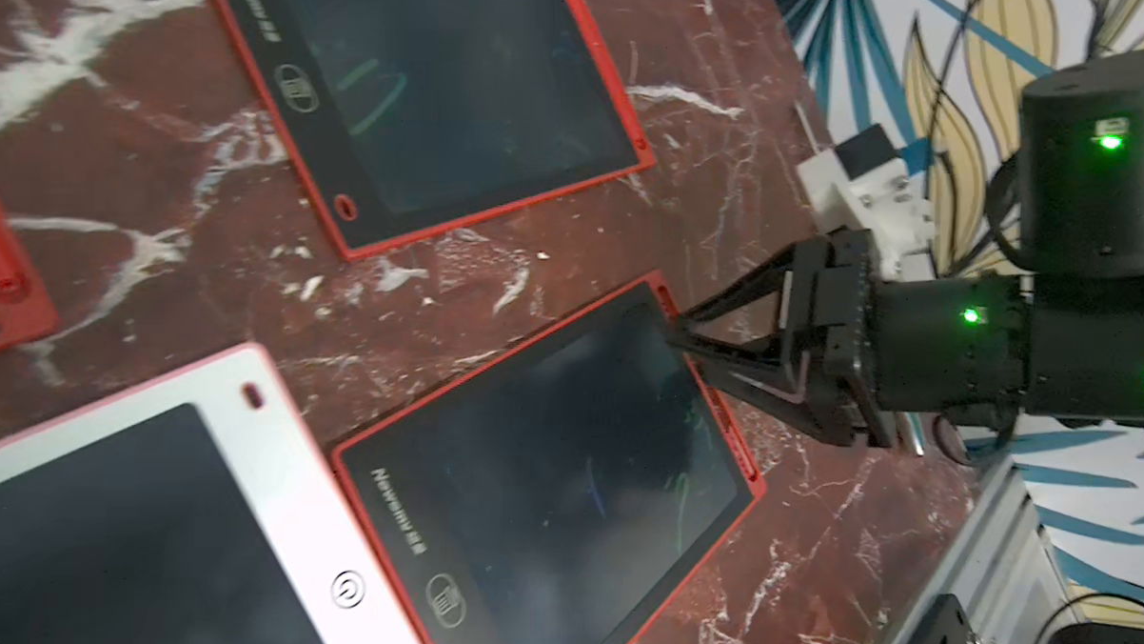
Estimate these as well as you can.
Looking at the red-framed writing tablet at (565,499), how wide is it in centimeters? Answer in JSON. -> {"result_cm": 14.2}
